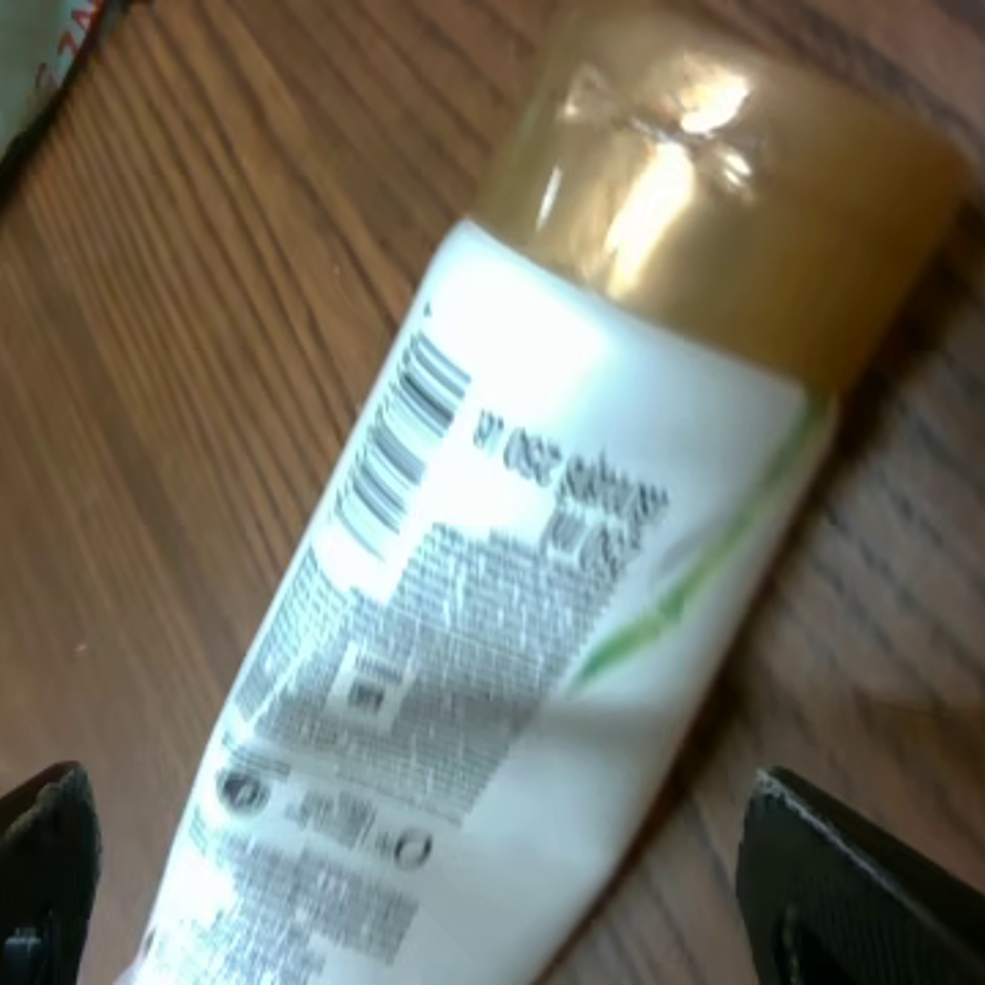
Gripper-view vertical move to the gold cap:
up
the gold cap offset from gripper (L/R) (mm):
30 to the right
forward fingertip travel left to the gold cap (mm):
22
